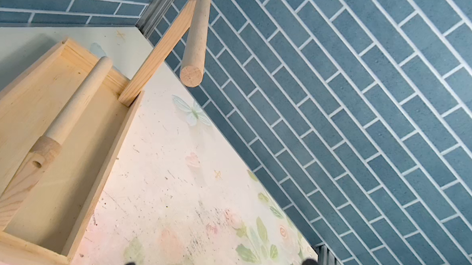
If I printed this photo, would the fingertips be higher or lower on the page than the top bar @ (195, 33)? Lower.
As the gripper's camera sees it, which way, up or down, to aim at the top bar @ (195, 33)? Up.
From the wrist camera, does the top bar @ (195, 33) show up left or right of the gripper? Left.
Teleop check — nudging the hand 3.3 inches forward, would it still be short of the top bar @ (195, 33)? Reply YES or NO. YES.
